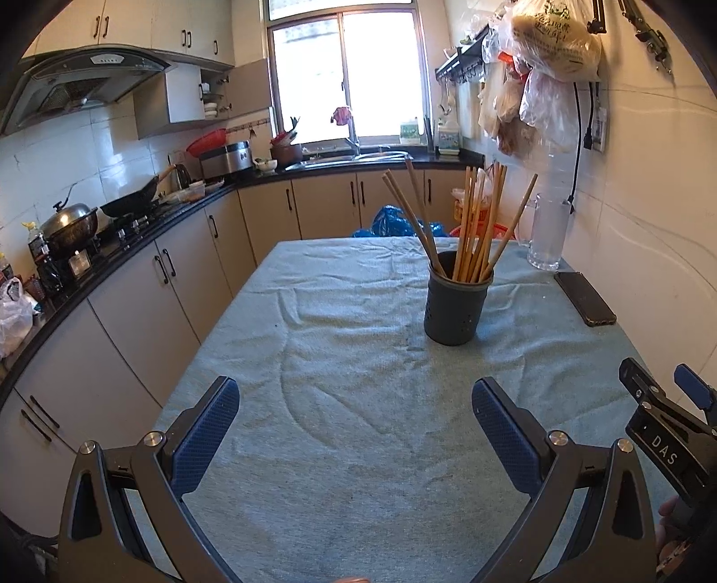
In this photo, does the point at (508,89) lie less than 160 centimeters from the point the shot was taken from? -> yes
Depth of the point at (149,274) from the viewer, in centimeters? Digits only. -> 82
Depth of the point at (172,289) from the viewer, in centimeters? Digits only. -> 97
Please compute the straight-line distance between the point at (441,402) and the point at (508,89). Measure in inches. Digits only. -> 41
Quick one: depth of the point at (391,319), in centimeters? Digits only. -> 40
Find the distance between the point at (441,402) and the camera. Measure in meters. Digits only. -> 0.28
